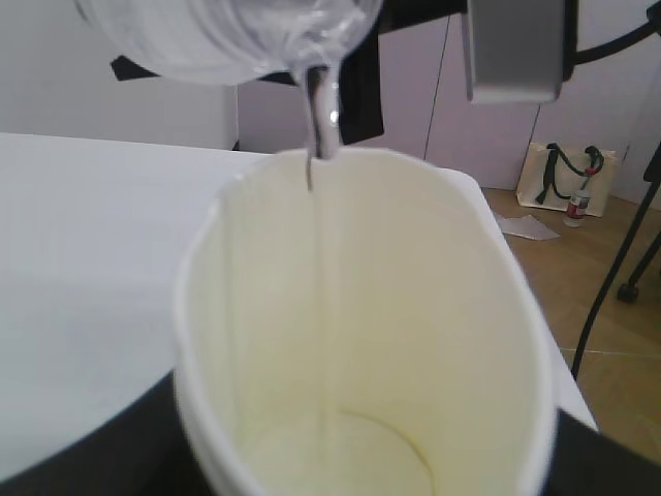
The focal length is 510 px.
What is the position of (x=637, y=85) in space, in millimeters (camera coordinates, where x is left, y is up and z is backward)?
(-1163, 552, -1941)

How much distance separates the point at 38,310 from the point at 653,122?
229.1cm

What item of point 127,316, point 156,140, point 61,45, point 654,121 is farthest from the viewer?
point 654,121

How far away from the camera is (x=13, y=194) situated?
0.387m

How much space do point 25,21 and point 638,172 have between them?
2.208 metres

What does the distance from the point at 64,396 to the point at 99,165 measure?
25.9cm

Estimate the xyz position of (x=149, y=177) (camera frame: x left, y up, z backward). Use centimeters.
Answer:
(15.3, 4.5, -43.0)

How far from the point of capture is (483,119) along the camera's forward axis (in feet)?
6.431

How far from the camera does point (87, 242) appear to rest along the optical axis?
341mm

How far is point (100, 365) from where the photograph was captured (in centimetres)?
25.1

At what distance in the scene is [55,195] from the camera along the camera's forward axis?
0.391m

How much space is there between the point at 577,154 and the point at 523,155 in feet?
0.671

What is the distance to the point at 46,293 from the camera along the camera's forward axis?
0.963 ft

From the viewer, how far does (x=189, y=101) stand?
55.61 inches

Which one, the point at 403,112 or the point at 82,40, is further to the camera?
the point at 403,112

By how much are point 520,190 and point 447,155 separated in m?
0.336

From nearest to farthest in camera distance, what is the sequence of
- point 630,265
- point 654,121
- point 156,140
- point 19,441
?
1. point 19,441
2. point 156,140
3. point 630,265
4. point 654,121

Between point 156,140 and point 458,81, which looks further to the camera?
point 458,81

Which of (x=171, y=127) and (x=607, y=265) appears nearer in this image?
(x=171, y=127)

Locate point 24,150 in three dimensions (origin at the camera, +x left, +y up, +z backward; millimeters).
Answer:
(272, 72, -456)

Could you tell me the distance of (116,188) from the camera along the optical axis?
1.344 feet

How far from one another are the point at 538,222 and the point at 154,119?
1.408 metres

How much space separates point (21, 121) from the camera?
0.725 meters
